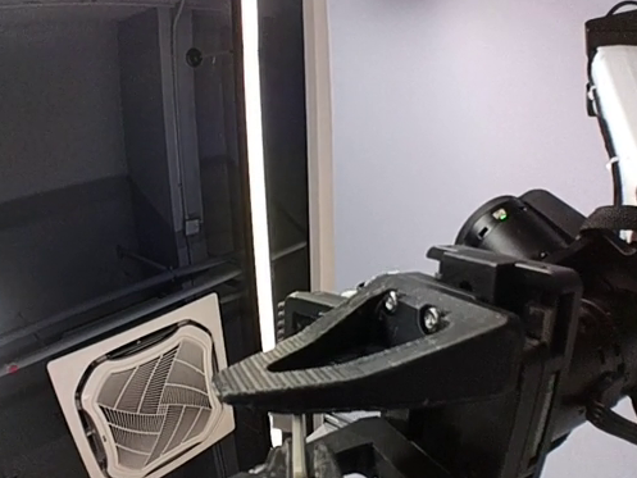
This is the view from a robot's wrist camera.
Range to the spot at 55,89?
Answer: 2.06m
Range to the spot at 291,187?
Answer: 2.76m
Range to the spot at 205,374?
Answer: 2.24m
Range to the spot at 190,90?
Answer: 2.27m
Range to the spot at 30,214?
Answer: 2.11m
